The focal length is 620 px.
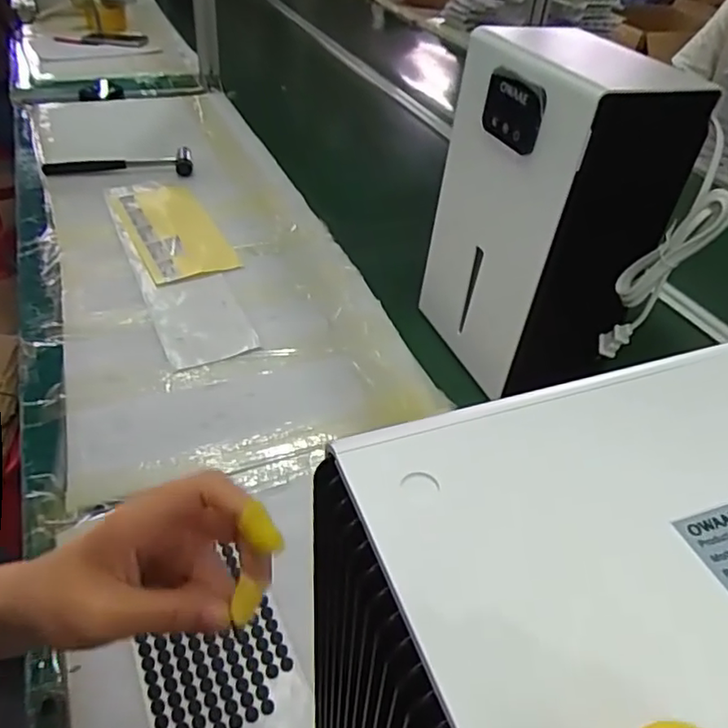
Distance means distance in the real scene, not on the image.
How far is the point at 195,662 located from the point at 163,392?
0.988 ft

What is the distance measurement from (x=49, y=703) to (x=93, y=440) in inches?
9.64

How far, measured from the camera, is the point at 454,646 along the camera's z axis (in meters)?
0.13

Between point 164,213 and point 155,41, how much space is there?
3.063 feet

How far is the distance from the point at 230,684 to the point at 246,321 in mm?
436

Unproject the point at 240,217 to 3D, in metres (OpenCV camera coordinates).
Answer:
(-0.199, -0.235, 0.992)

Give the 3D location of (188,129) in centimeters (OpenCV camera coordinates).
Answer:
(-36.3, -48.4, 127.4)

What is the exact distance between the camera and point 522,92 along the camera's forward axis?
555 mm

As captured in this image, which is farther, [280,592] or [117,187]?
[117,187]

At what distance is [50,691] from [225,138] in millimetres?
1044

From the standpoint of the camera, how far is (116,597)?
0.879 feet

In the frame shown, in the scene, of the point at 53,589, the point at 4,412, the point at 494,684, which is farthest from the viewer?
the point at 4,412

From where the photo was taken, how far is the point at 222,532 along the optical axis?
0.28 m

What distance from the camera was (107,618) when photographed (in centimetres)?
26.7

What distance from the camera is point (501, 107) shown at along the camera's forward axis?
58.4 centimetres

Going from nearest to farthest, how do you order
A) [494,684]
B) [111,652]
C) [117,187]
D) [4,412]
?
[494,684], [111,652], [4,412], [117,187]

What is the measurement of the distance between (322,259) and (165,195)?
1.045 ft

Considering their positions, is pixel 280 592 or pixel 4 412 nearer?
pixel 280 592

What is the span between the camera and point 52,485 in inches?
22.93

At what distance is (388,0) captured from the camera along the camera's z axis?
8.210 ft

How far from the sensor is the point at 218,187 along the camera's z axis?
1.09 meters

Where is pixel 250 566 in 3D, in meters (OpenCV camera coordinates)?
(-0.050, 0.089, 0.272)

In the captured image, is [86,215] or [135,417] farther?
[86,215]
